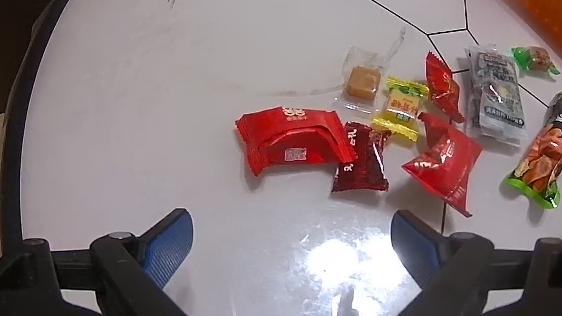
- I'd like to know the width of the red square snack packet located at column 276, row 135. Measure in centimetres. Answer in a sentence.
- The real width of the red square snack packet located at column 276, row 135 is roughly 3.4 centimetres.
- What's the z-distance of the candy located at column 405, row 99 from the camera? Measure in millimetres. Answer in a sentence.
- Seen from the camera, the candy located at column 405, row 99 lies at a depth of 271 millimetres.
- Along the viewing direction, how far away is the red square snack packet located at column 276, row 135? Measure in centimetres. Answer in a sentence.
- From where the picture was taken, the red square snack packet located at column 276, row 135 is about 23.8 centimetres away.
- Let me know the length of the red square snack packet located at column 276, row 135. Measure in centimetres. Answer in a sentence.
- Based on the photo, the length of the red square snack packet located at column 276, row 135 is estimated at 6.3 centimetres.
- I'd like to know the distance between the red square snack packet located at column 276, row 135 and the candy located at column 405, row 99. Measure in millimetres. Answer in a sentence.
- From the red square snack packet located at column 276, row 135 to the candy located at column 405, row 99 it is 96 millimetres.
